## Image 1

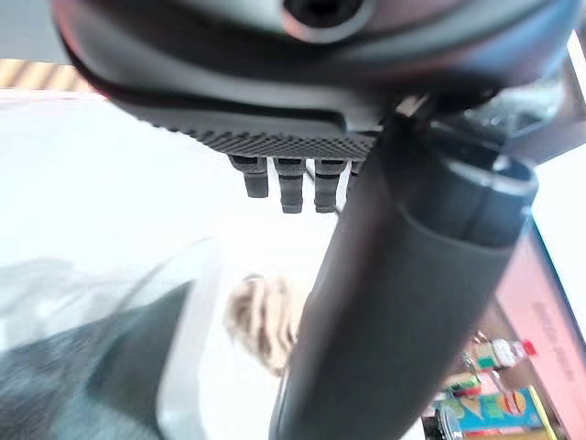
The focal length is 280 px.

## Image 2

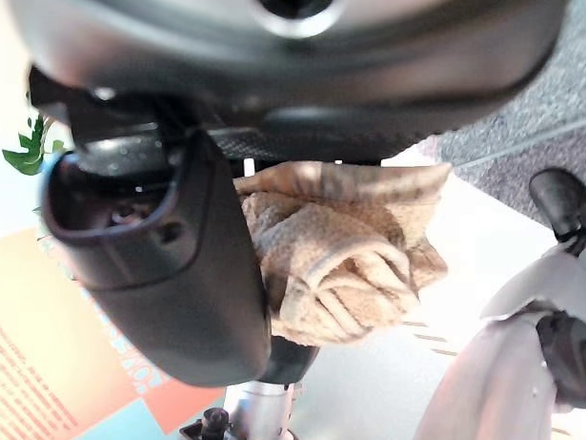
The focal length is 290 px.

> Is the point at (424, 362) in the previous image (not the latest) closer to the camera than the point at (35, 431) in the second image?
yes
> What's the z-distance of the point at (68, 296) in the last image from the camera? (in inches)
about 40.8 in
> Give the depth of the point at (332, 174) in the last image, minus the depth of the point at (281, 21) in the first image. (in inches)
1.9 in
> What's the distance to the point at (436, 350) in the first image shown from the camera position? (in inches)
about 2.3 in
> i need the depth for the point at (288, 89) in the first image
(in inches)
about 2.1 in
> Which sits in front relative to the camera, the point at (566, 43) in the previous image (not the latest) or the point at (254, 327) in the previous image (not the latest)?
the point at (566, 43) in the previous image (not the latest)
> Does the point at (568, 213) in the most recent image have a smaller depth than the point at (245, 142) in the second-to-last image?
no
